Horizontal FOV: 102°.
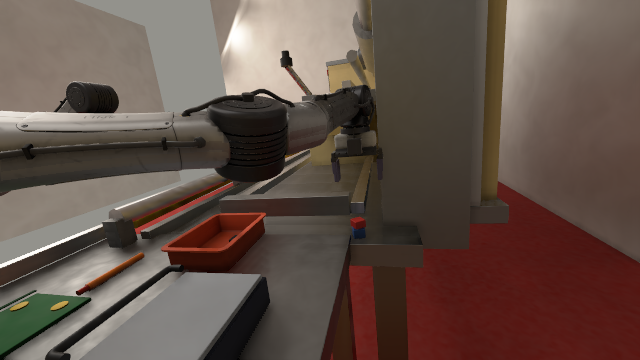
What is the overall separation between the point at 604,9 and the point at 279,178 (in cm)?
266.2

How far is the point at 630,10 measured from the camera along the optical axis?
169.4 cm

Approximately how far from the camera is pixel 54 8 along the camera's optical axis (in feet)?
13.781

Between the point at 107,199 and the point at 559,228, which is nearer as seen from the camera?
the point at 559,228

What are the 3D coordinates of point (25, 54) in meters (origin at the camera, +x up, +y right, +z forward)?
(1.859, -4.363, 3.827)

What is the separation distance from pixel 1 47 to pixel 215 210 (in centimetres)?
514.3

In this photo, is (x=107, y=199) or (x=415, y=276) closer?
(x=415, y=276)

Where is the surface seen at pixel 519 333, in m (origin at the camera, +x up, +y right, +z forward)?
(-0.771, 1.003, 1.298)

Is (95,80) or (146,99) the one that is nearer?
(95,80)

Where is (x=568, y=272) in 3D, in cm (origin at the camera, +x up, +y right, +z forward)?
(-60.9, 163.6, 170.0)

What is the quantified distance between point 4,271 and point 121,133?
66.7 centimetres

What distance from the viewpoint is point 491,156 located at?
0.692 metres

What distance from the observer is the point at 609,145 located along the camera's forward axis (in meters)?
1.901

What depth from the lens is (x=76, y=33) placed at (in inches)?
176.80

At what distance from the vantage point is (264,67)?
17.278 ft

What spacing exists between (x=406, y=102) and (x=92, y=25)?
658.1 cm

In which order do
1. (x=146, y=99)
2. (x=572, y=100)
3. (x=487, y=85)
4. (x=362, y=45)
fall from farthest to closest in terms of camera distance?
(x=146, y=99), (x=572, y=100), (x=362, y=45), (x=487, y=85)

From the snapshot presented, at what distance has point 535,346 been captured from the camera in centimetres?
122.2

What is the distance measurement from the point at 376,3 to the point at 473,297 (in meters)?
1.690

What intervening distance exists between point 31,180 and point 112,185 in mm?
5993

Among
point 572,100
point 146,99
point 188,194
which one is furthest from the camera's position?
point 146,99

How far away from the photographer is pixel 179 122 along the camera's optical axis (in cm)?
29.3

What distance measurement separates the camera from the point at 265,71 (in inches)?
207.94
